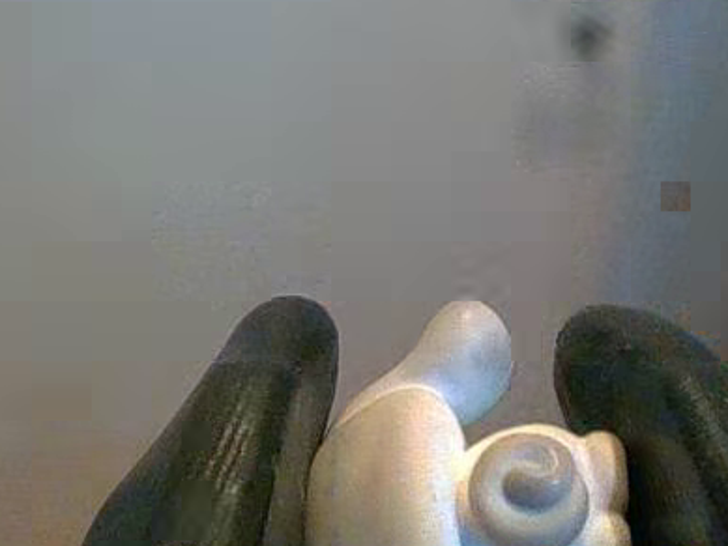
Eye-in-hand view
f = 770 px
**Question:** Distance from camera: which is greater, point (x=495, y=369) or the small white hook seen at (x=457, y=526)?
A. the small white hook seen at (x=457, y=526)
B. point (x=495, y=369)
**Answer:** B

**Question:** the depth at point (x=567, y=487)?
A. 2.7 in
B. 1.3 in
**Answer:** A

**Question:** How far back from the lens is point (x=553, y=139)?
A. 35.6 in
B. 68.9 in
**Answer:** A

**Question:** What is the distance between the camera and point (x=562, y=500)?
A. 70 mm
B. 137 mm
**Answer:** A

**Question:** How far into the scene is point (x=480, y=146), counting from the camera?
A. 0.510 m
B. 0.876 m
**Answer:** B

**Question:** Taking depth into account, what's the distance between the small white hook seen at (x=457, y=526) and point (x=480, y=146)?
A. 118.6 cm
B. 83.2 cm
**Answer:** B

